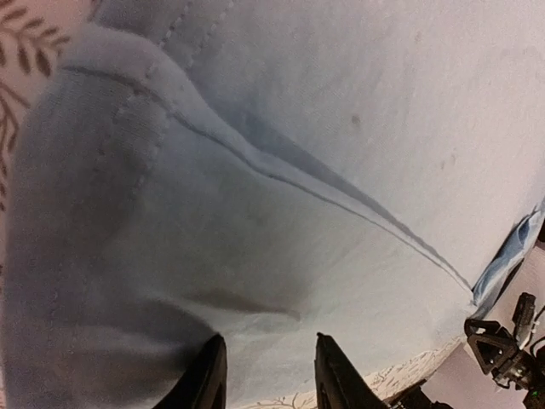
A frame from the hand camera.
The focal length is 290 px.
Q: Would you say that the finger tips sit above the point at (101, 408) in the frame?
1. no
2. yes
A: 2
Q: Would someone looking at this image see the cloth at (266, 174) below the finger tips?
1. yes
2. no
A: 2
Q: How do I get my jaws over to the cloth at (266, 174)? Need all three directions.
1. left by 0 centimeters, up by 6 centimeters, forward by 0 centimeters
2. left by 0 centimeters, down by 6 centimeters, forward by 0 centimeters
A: 1
